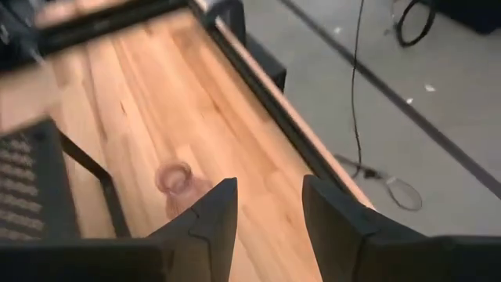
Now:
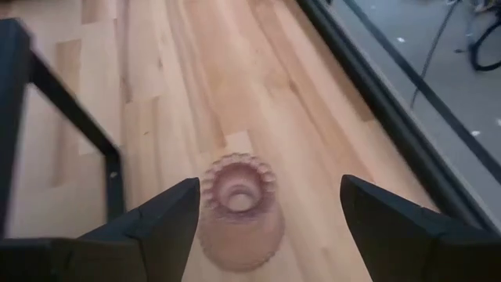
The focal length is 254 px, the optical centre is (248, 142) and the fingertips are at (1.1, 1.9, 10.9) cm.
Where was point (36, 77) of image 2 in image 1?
[61, 144]
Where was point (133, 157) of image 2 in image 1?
[118, 177]
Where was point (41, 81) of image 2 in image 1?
[65, 147]
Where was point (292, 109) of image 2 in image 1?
[218, 124]
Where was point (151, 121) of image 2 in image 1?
[125, 151]
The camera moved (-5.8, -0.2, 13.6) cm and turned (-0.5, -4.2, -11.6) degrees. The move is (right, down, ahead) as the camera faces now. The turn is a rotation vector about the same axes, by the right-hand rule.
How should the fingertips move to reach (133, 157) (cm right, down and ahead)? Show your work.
In image 1: (118, 177)
Lens distortion: small
With the camera's turn undone = (118, 177) rotated by (0.5, 4.2, 11.6) degrees = (137, 150)
Disparity in y = 150 - 157 = -7 px, too small to triangulate
Depth ≈ 23.8 cm
Right of the camera = (x - centre x) * depth / focal length = (133 - 248) * 23.8 / 254 = -10.8 cm
Down from the camera = (y - centre y) * depth / focal length = (157 - 142) * 23.8 / 254 = 1.4 cm
From the fingertips = (right, down, depth) - fingertips = (-10.8, 1.4, 23.8) - (1.1, 1.9, 10.9) = (-11.9, -0.5, 12.9) cm
Between the fingers? no
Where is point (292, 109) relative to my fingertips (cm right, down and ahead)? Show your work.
In image 1: (218, 124)
Lens distortion: small
With the camera's turn undone = (218, 124) rotated by (0.5, 4.2, 11.6) degrees = (241, 118)
Disparity in x = 241 - 292 = -51 px
Pixels from centre = 241 - 248 = -7 px
Depth = (focal length * move right - pixels from centre * move ahead) / disparity = (254 * (-5.8) - (-7) * 13.6) / (-51) = (-1473.2 - (-95.2)) / (-51) = -1378 / (-51) = 27.0 cm
Right of the camera = (x - centre x) * depth / focal length = (292 - 248) * 27.0 / 254 = 4.7 cm
Down from the camera = (y - centre y) * depth / focal length = (109 - 142) * 27.0 / 254 = -3.5 cm
From the fingertips = (right, down, depth) - fingertips = (4.7, -3.5, 27.0) - (1.1, 1.9, 10.9) = (3.6, -5.4, 16.1) cm
Between the fingers? no
